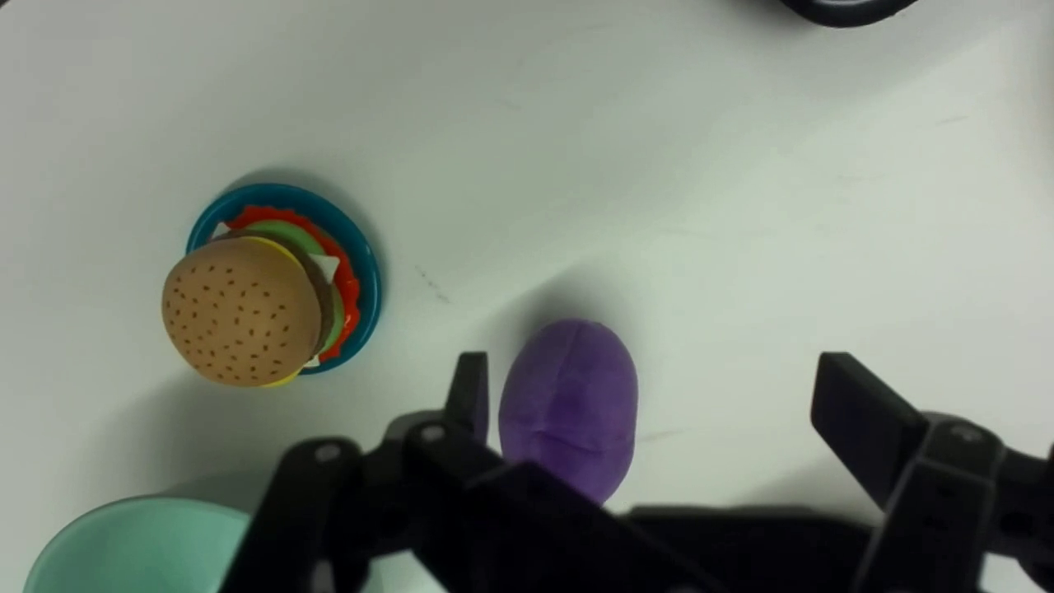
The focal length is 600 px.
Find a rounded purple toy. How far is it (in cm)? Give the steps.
Position in the image: (569, 398)
Edge pixels: (510, 370), (635, 430)
Size in the image = √((635 − 510)² + (430 − 370)²) = 139 px
Physical size ≈ 5.9 cm
Depth = focal length × physical size / size in the image = 600 × 5.9 / 139 = 25.5 cm
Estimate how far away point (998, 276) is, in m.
0.281
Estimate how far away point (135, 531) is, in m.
0.294
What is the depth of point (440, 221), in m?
0.297
